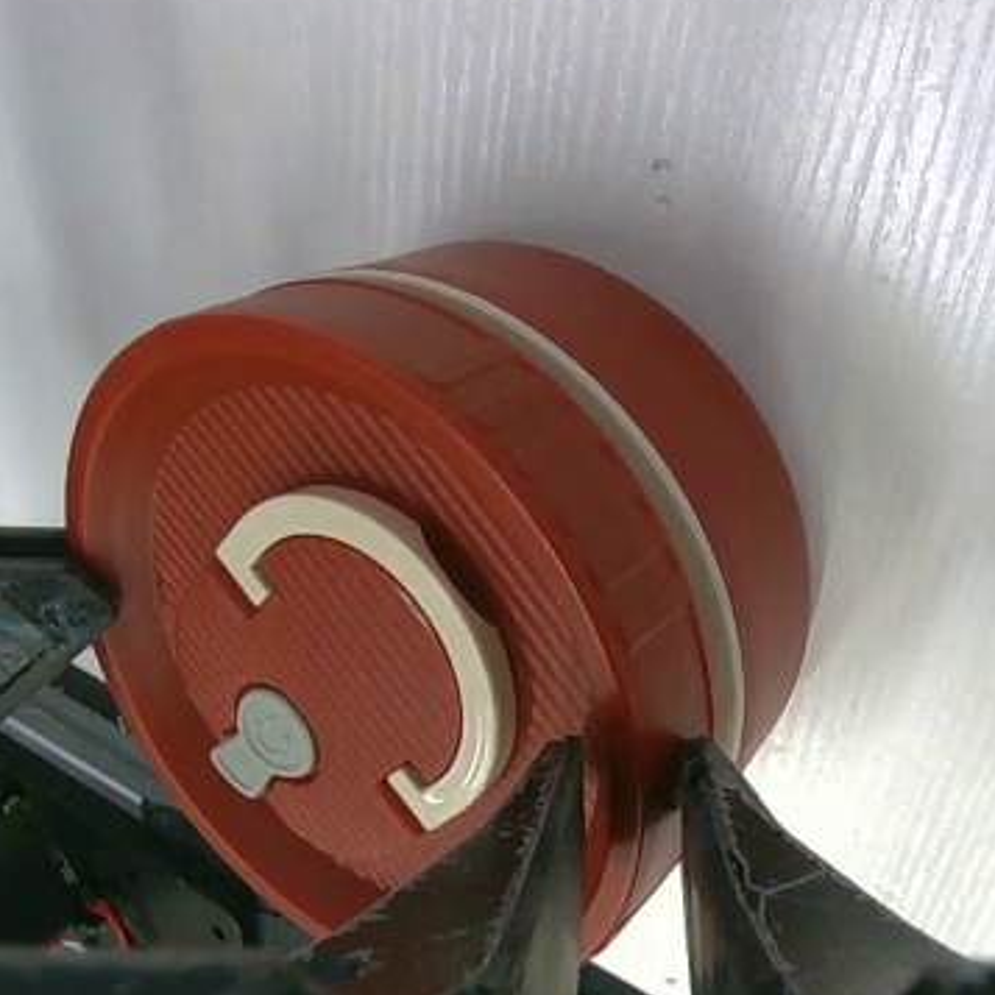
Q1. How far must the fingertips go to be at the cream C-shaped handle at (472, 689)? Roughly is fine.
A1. 2 cm

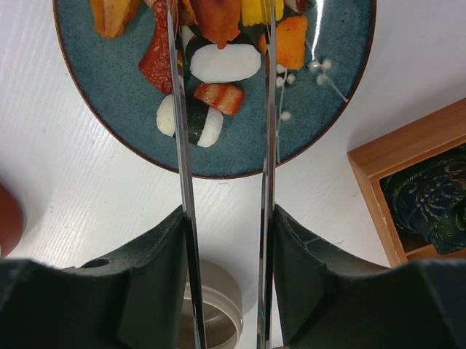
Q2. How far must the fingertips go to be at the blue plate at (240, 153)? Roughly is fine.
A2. 9 cm

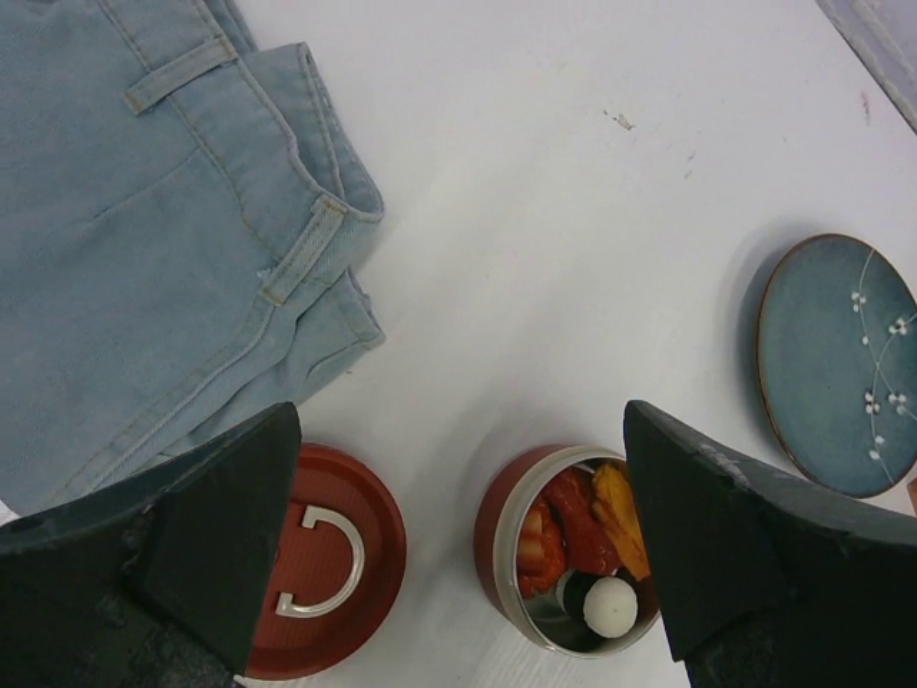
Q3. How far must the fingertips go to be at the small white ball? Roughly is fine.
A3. 22 cm

